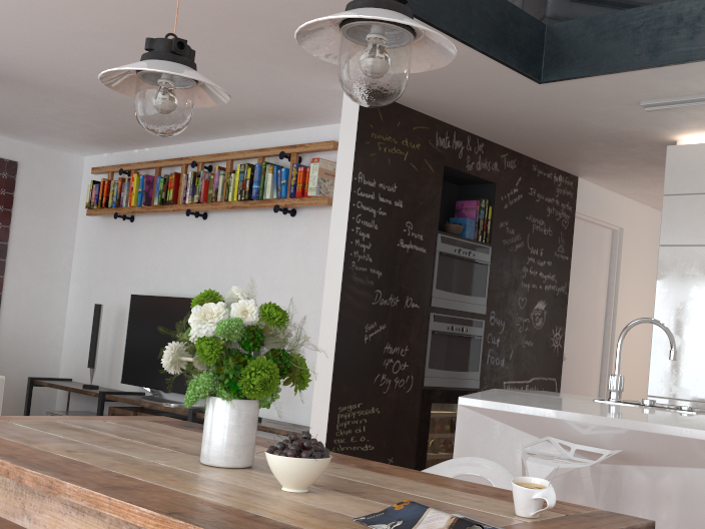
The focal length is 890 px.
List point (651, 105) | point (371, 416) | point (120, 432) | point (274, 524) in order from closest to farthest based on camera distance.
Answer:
point (274, 524), point (120, 432), point (651, 105), point (371, 416)

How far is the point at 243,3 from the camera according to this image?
401 centimetres

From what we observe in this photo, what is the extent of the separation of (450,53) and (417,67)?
149mm

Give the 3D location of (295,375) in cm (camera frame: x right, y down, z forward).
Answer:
(-14, 28, 225)

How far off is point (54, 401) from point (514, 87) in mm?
5311

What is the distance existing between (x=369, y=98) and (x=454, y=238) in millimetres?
3764

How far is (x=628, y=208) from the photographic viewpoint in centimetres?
747

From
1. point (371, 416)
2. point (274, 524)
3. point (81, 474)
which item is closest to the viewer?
point (274, 524)

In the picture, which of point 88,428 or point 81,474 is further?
point 88,428

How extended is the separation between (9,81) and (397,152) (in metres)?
2.56

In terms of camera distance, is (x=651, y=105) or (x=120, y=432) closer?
(x=120, y=432)

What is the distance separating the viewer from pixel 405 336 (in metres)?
5.40

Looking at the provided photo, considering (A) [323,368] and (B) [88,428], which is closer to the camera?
(B) [88,428]

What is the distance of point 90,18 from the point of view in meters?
4.45

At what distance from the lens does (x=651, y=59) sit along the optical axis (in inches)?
164

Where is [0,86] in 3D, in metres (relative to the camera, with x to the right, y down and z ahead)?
(-2.30, -1.16, 6.03)

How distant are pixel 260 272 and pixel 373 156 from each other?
5.14 ft

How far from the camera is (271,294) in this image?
625 centimetres

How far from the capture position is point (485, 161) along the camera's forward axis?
19.6 ft

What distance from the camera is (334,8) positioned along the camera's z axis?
12.9ft

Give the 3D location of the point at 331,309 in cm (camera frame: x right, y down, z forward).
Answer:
(-11, 25, 504)

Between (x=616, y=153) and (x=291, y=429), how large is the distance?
2.84m

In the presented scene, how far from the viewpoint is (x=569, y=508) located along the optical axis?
2.00 meters
